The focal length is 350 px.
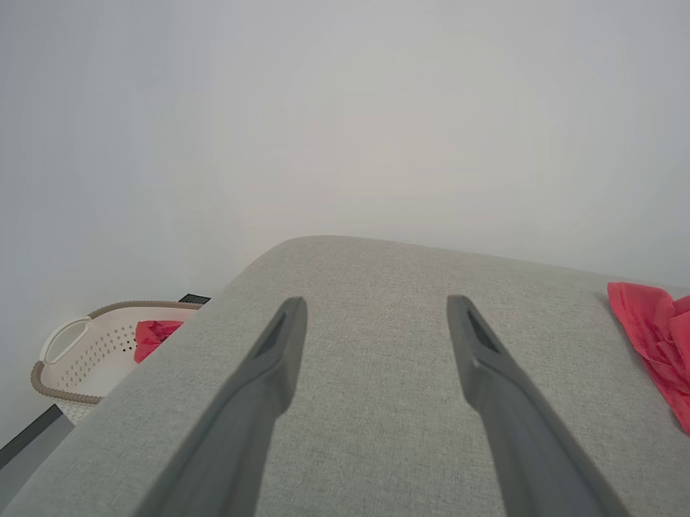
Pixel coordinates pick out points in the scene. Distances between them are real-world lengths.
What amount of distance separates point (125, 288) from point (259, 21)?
609 millimetres

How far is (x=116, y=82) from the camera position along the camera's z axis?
2.230 feet

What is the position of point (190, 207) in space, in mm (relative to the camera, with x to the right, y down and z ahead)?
(-333, -112, 803)

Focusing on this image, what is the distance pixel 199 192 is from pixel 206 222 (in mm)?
71

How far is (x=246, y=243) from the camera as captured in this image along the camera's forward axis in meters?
0.811

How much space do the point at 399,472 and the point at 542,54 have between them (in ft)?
1.850

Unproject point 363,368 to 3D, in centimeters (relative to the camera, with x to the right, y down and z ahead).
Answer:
(1.6, 9.1, 29.8)

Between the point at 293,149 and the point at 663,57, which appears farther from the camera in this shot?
the point at 293,149

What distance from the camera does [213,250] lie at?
2.809 ft

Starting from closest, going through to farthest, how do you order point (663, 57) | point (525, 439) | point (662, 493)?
1. point (525, 439)
2. point (662, 493)
3. point (663, 57)

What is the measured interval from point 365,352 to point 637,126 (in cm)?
54.4

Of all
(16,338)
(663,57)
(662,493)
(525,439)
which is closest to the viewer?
(525,439)

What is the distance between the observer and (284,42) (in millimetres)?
571

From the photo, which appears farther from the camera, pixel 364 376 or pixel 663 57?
pixel 663 57

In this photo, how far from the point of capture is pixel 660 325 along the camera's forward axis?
0.278 metres

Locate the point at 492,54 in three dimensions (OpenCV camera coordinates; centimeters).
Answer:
(21.9, -30.4, 49.6)

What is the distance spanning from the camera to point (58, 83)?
0.598m

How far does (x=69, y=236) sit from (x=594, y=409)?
805 mm

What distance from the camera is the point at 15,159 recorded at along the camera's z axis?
0.555 m

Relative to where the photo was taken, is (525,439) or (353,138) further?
(353,138)

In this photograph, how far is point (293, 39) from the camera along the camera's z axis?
1.855 feet

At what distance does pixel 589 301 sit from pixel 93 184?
82.4 cm

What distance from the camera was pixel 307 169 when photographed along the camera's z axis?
2.215 ft
